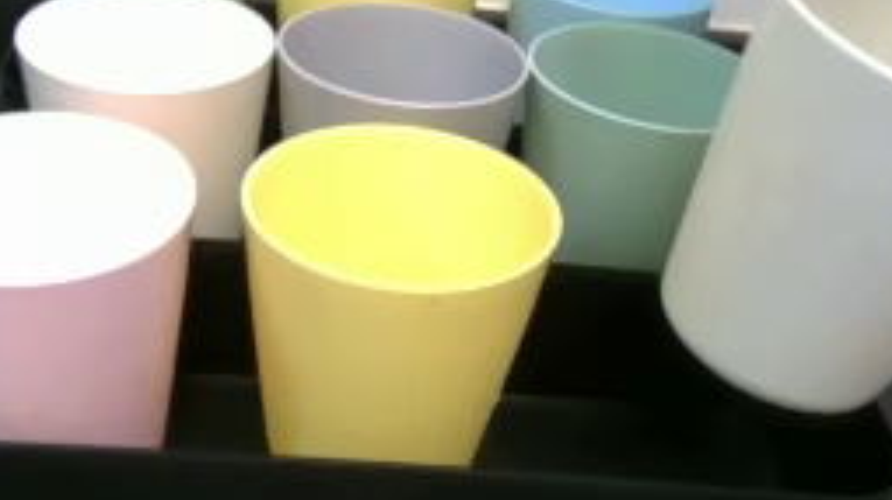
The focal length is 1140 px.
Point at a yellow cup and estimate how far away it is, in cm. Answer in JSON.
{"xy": [400, 222], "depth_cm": 30.6}
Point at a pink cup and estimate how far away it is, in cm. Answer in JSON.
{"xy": [19, 211], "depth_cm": 29.4}
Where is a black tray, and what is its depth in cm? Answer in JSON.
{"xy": [648, 484], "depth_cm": 26.6}
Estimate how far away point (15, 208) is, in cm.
29.4
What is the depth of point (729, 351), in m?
0.259
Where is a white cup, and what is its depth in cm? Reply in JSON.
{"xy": [145, 54], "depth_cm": 35.5}
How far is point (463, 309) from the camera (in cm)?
24.7
